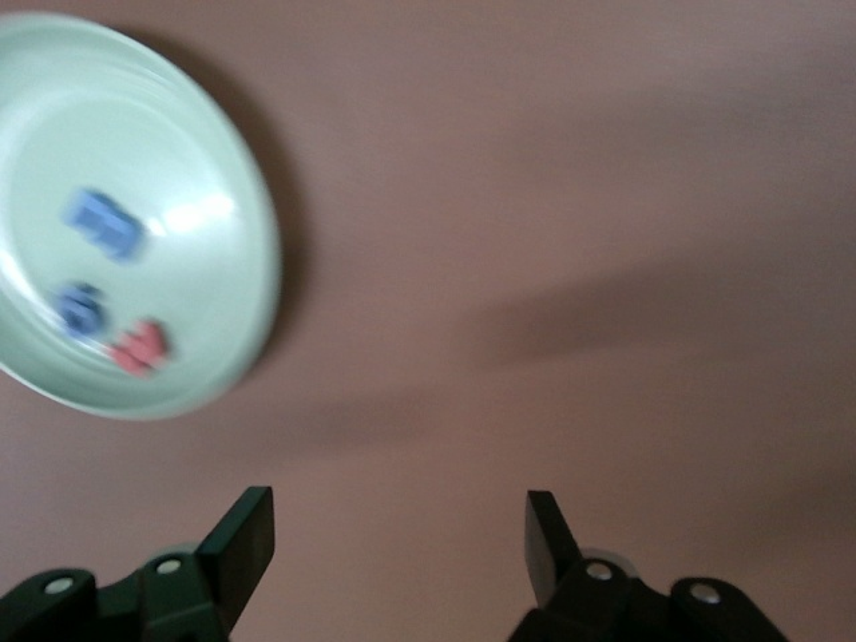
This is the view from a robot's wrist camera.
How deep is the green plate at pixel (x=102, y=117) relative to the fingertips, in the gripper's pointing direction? About 11 centimeters.
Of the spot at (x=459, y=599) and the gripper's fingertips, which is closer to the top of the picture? The gripper's fingertips.
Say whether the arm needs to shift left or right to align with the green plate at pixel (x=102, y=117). Left.
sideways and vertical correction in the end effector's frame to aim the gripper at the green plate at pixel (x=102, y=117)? 16 centimeters left and 16 centimeters up.
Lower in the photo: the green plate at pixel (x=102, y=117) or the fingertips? The fingertips.
